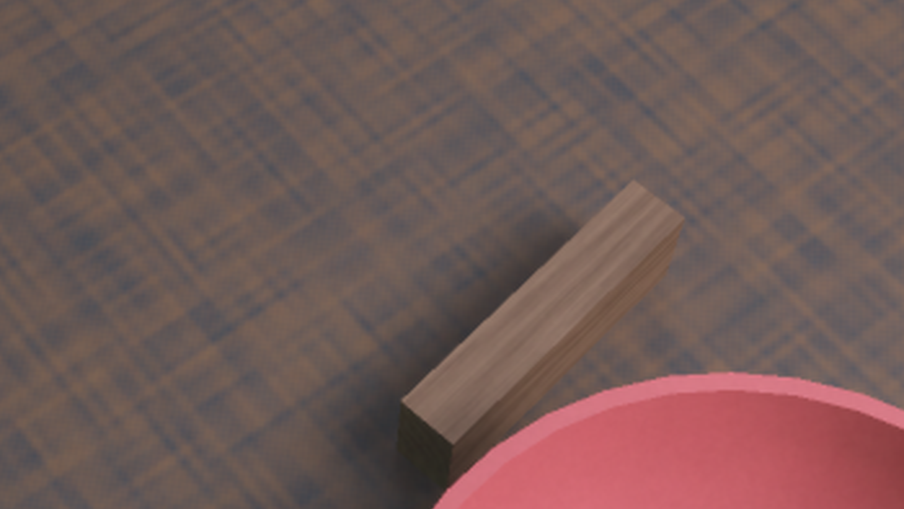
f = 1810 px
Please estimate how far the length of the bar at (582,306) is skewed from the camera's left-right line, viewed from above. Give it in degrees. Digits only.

48

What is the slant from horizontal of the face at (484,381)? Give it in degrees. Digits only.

0

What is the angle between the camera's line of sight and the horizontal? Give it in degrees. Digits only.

58

